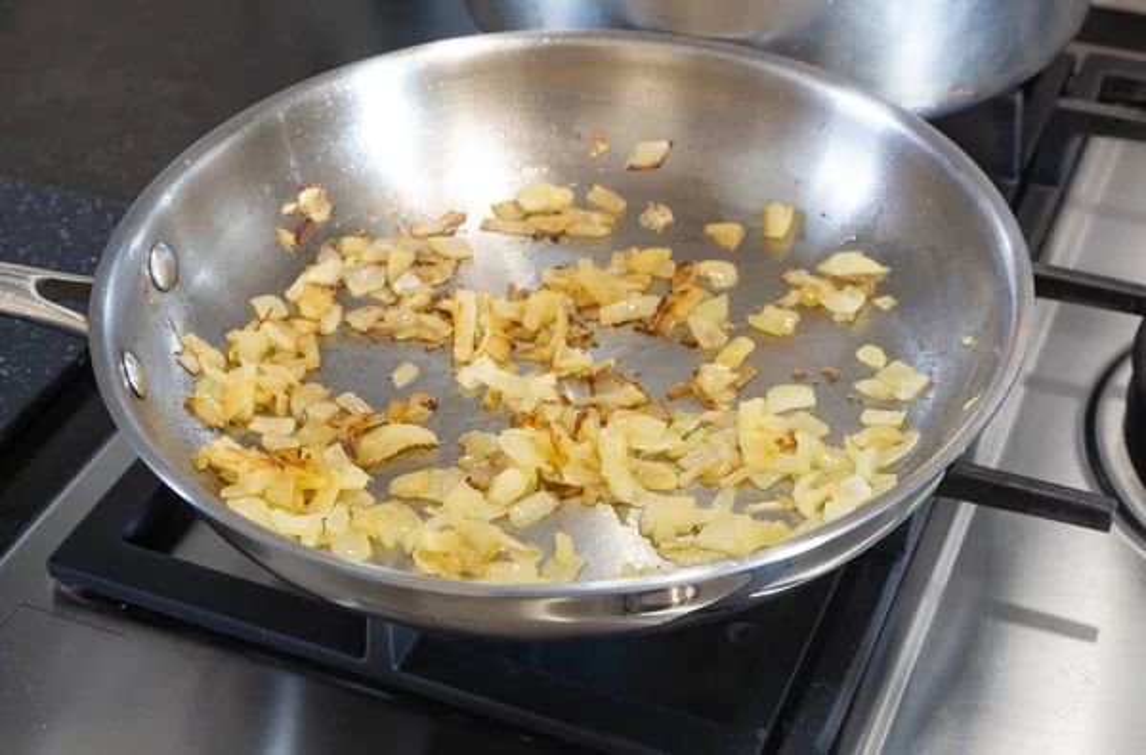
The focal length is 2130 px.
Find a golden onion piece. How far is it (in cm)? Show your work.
Position in the image: (390, 442)
Opposite edges: (354, 452), (432, 432)
Size in pixels = √((432 − 354)² + (452 − 432)²) = 81 px
Physical size ≈ 2.4 cm
Distance = focal length × physical size / size in pixels = 2130 × 2.4 / 81 = 63.1 cm
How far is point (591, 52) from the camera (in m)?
0.727
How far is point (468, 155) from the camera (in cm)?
74.1
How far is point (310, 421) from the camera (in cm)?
65.9
